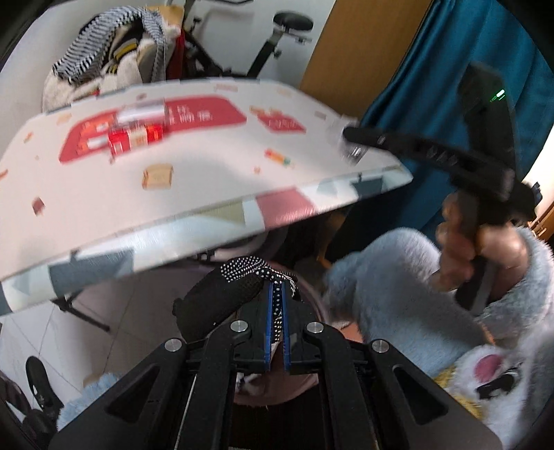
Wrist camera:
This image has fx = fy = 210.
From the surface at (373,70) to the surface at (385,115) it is 189 millimetres.
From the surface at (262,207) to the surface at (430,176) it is 464 millimetres.
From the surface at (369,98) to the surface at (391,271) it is 709 millimetres.
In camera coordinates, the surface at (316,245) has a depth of 857 millimetres.
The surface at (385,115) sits 644 millimetres from the camera.
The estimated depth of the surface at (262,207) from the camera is 265 millimetres.
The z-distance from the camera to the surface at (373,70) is 563 millimetres.
